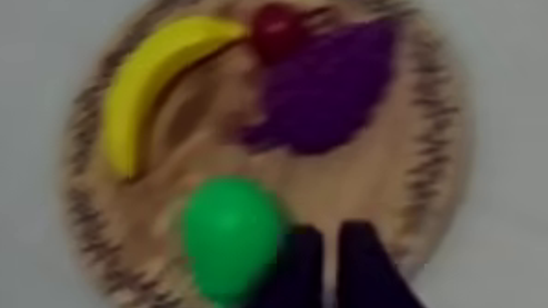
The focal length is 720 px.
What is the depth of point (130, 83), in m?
0.50
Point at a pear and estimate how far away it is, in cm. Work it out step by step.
Pixel: (233, 235)
Edge pixels: (190, 275), (273, 193)
Size in the image = sqrt((273 - 190)**2 + (275 - 193)**2) = 117 px
True size ~ 7.2 cm
Depth = focal length * true size / size in the image = 720 * 7.2 / 117 = 44.3 cm
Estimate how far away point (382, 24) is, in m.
0.47
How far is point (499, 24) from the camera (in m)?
0.50
